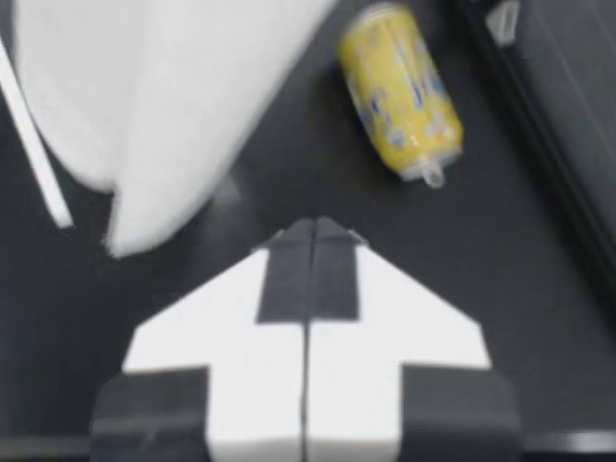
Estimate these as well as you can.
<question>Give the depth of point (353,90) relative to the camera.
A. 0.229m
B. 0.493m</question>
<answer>B.</answer>
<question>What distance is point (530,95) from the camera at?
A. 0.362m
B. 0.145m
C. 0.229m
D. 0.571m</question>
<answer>D.</answer>
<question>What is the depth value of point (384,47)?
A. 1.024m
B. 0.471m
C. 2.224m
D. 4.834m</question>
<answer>B.</answer>
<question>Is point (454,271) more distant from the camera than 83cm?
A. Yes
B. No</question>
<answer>B.</answer>
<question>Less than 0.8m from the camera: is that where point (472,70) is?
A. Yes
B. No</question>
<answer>A.</answer>
